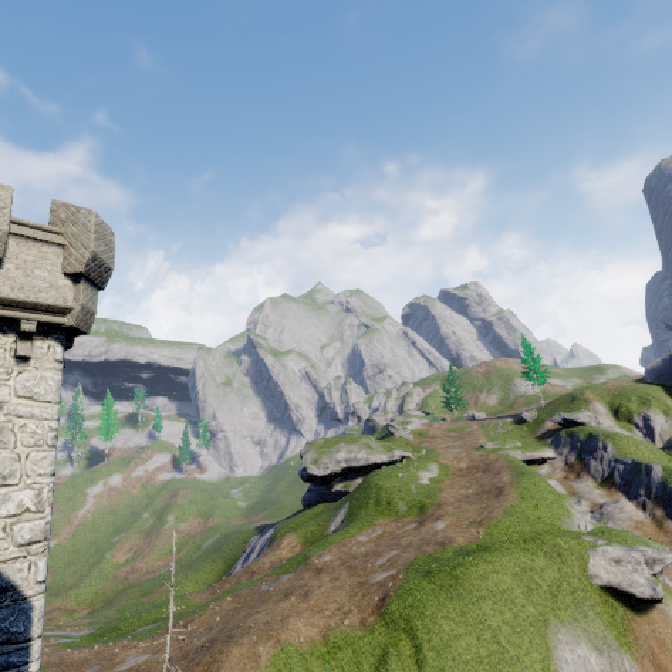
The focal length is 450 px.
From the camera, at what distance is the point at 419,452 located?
55512 millimetres

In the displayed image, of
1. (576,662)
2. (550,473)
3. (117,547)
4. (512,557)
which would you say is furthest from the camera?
(117,547)

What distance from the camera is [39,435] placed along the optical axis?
10.3m

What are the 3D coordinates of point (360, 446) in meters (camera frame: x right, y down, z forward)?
(2.58, 13.12, 55.72)

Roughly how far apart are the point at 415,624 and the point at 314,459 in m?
32.2

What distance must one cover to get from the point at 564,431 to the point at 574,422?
1.55 meters

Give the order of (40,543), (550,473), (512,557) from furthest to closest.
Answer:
(550,473), (512,557), (40,543)

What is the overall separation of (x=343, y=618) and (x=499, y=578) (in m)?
8.73

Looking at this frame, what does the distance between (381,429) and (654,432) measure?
35.4m

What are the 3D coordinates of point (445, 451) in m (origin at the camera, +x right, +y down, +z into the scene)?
(12.14, 12.96, 53.97)

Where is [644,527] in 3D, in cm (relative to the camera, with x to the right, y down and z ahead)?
(2210, 1377, 3595)

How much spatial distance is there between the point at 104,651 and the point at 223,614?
7514 mm

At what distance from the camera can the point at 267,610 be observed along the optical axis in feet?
90.4

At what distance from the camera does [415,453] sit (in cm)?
5305

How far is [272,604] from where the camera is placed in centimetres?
2841

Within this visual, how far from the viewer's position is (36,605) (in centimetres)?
967

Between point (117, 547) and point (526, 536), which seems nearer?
point (526, 536)

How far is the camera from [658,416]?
55155 millimetres

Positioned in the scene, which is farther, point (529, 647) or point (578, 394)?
point (578, 394)

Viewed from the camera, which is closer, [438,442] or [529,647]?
[529,647]

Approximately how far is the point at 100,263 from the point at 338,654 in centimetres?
2259

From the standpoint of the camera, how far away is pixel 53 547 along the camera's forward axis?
76.2 meters

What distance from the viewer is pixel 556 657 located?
2362cm
